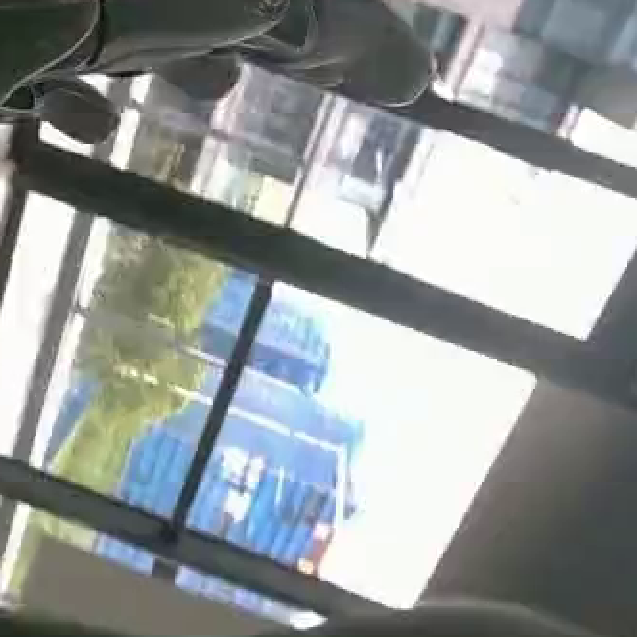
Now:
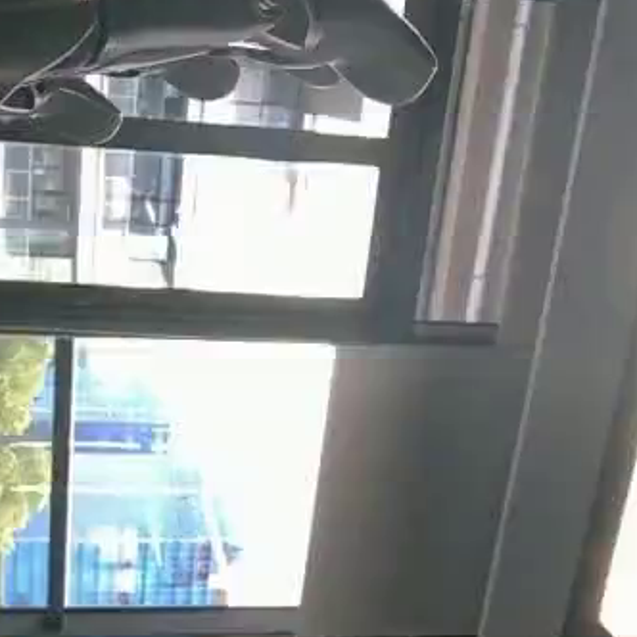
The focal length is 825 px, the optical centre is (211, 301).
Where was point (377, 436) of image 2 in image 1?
[548, 483]
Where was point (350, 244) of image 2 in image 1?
[592, 280]
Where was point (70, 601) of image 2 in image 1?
[190, 519]
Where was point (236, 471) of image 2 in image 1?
[390, 462]
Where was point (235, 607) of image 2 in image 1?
[340, 587]
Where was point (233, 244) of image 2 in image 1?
[465, 240]
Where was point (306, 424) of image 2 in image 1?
[476, 443]
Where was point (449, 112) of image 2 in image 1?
out of view
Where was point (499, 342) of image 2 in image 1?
out of view
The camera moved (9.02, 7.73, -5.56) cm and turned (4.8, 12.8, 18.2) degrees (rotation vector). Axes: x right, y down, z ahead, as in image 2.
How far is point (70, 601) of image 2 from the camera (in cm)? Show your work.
In image 1: (190, 519)
Lens distortion: small
Without the rotation = (190, 519) rotated by (-4.8, -12.8, -18.2) degrees = (87, 625)
Parallax in y = 625 - 601 = 24 px
Pixels from centre = 625 - 301 = 324 px
Depth = (focal length * move down - pixels from centre * move ahead) / parallax = (825 * 7.73 - 324 * (-5.56)) / 24 = (6377.25 - (-1801.44)) / 24 = 8178.69 / 24 = 340.8 cm
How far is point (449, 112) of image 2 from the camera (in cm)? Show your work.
In image 1: out of view, so can't triangulate
Depth: about 285.7 cm
